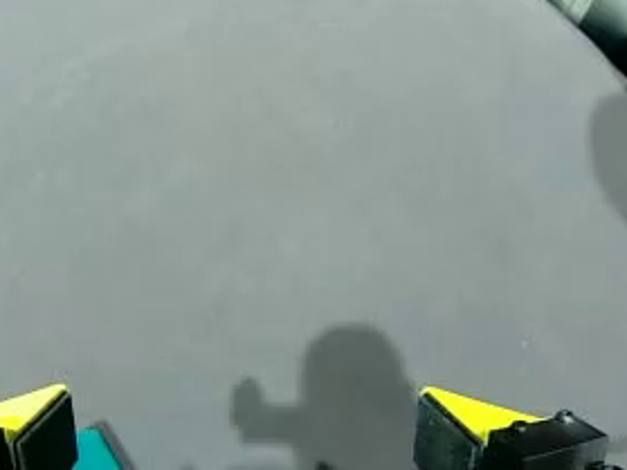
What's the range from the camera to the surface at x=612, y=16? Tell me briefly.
It's about 658 mm away.

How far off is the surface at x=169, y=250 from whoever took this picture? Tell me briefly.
About 365 mm.

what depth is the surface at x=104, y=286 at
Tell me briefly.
Approximately 354 mm.

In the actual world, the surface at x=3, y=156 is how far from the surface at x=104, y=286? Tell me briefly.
Best guess: 187 mm.

